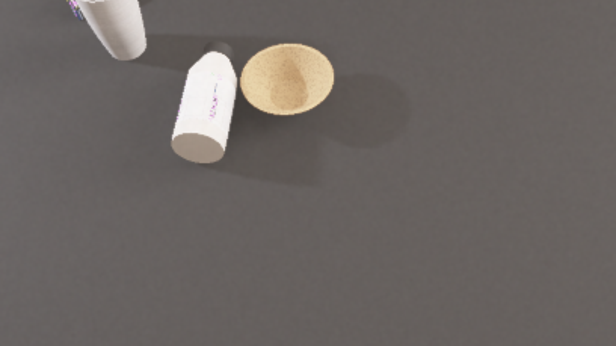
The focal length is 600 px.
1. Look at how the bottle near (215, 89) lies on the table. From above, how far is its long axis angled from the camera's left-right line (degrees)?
85°
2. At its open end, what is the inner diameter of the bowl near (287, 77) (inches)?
3.2 in
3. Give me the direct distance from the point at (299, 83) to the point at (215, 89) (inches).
3.6 in
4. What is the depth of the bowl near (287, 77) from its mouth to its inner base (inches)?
1.0 in
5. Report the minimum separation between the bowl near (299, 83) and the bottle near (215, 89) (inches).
0.3 in
